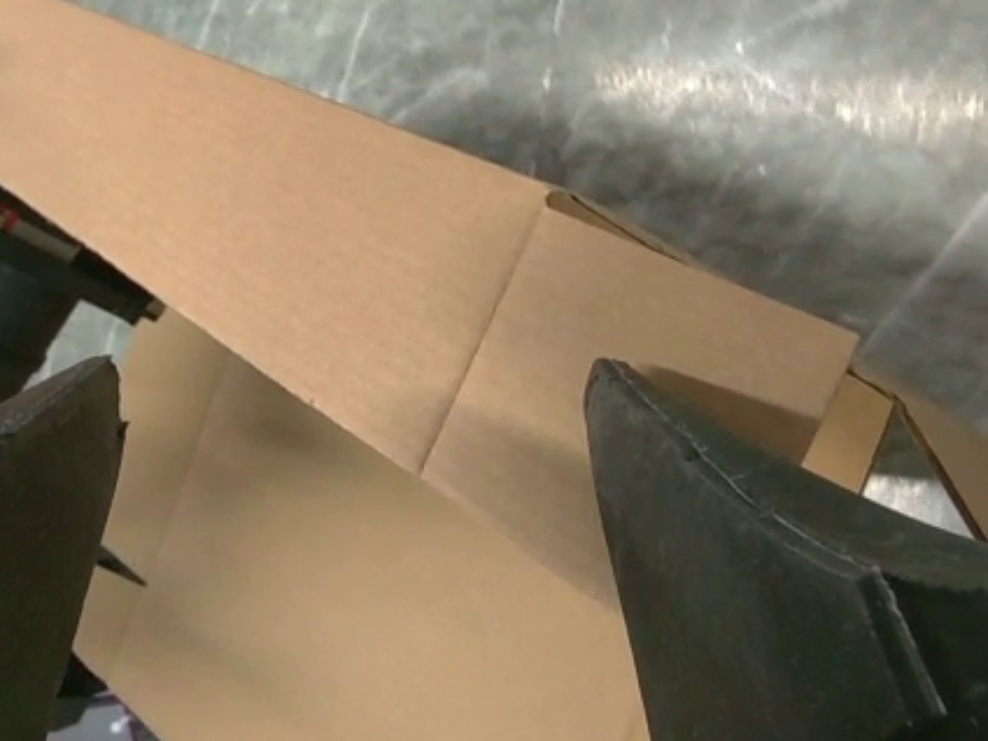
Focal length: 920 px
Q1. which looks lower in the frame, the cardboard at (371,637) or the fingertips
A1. the cardboard at (371,637)

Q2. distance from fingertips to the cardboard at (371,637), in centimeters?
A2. 28.4

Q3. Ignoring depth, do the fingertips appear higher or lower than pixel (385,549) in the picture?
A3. higher

